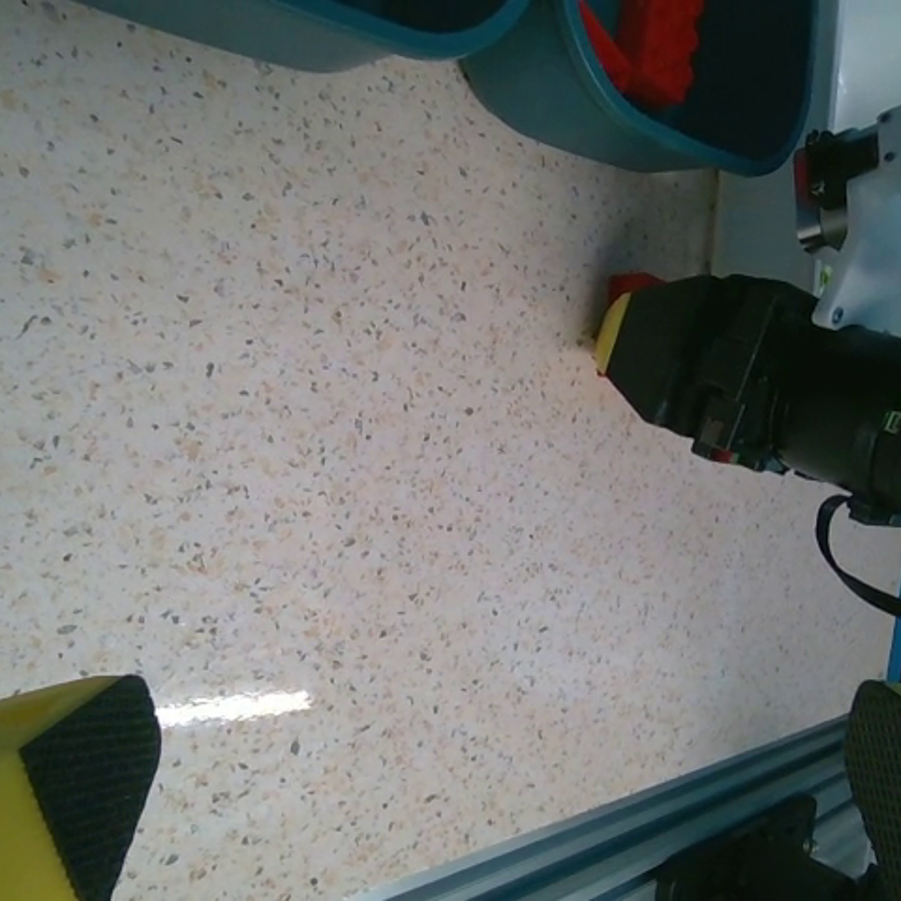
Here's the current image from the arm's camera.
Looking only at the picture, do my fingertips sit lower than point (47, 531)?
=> yes
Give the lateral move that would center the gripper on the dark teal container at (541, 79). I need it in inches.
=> 0.5 to the right
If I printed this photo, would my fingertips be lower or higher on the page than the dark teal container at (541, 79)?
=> lower
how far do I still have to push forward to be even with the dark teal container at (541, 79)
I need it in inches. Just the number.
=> 8.1
